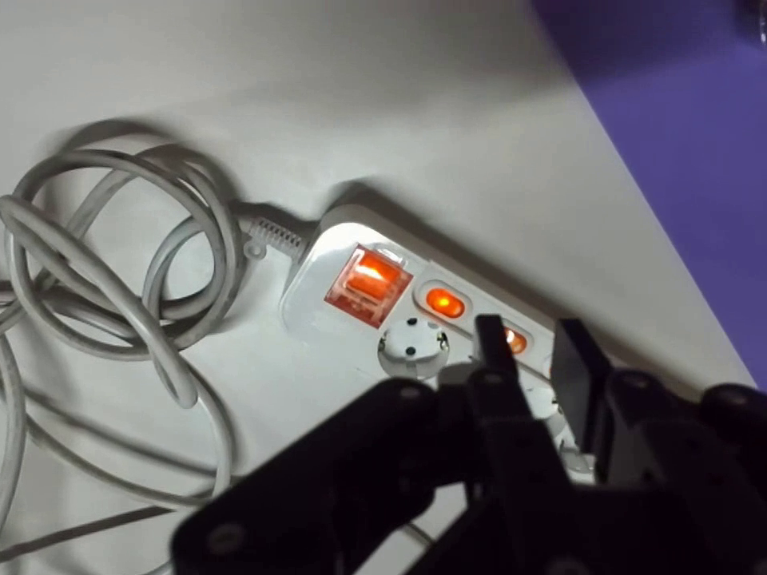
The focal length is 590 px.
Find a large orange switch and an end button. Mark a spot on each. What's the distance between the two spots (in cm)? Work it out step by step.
Large orange switch: at (371, 280), depth ~ 29.3 cm
End button: at (446, 302), depth ~ 30.3 cm
Difference in the image plane ~ 3.9 cm
Depth difference = 30.3 - 29.3 = 1.0 cm
Total distance = sqrt(difference in the image plane**2 + depth difference**2) = sqrt(3.9**2 + 1.0**2) = 4.0 cm
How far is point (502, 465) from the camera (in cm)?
9.1
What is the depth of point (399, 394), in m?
0.118
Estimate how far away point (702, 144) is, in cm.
32.8
